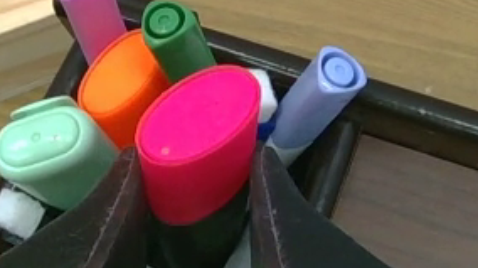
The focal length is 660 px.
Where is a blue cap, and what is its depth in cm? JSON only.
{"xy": [332, 80], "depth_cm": 14.1}
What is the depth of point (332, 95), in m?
0.141
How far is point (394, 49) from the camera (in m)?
0.331
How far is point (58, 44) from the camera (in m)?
0.320
